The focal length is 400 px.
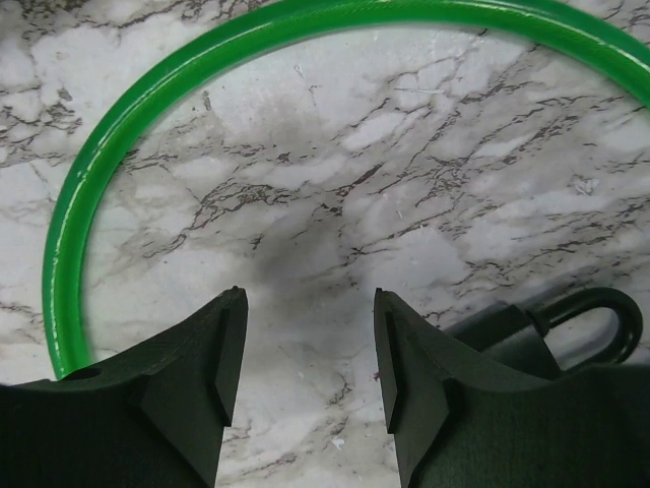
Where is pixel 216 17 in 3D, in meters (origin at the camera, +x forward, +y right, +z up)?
(0.136, -0.038, 0.080)

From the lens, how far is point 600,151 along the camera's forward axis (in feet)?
0.49

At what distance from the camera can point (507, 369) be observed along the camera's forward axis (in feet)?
0.25

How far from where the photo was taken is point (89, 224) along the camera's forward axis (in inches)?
6.29

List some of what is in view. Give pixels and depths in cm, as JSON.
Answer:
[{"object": "padlock", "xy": [543, 320], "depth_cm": 15.8}]

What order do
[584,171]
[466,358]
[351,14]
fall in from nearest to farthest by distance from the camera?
1. [466,358]
2. [351,14]
3. [584,171]

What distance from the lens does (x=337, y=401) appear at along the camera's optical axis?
0.627 feet

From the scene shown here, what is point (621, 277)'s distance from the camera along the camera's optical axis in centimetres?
16.7

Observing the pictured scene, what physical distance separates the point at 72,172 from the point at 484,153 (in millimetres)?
157

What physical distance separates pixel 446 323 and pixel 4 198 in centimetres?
19.1

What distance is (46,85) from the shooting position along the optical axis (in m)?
0.14

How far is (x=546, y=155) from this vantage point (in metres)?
0.15

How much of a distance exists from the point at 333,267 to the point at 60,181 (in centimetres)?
11.4

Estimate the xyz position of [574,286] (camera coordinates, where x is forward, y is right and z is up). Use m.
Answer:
(0.169, 0.105, -0.016)

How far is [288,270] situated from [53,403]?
12.4 cm

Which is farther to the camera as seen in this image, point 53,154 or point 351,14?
point 53,154

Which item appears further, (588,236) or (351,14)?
(588,236)

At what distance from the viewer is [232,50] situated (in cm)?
13.4
